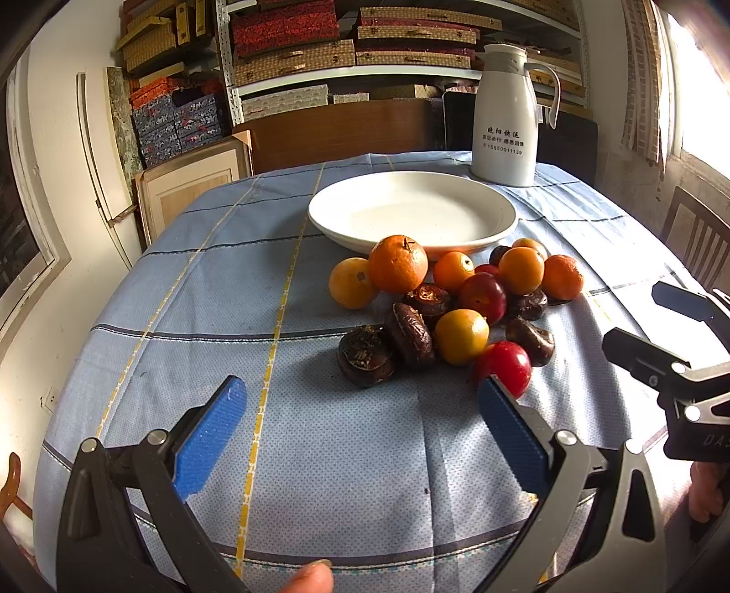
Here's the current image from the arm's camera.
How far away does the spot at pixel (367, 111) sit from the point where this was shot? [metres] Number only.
1.026
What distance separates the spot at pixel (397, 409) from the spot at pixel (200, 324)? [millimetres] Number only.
195
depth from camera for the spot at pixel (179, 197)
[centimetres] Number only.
105.6
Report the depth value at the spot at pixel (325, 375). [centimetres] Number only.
18.8
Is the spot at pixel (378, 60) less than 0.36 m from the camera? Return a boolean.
False
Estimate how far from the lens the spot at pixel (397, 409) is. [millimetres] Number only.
163
